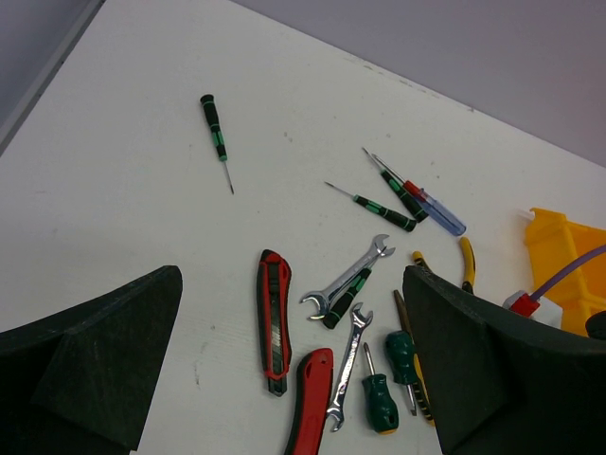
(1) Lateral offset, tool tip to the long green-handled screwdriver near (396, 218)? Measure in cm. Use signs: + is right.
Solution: 13.6
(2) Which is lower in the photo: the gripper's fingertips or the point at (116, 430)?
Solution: the point at (116, 430)
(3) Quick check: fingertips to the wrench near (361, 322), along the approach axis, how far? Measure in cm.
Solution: 12.1
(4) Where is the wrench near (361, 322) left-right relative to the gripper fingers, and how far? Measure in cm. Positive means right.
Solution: 7.5
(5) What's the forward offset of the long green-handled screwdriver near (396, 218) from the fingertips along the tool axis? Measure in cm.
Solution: 27.0
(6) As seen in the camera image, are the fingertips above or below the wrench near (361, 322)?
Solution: above
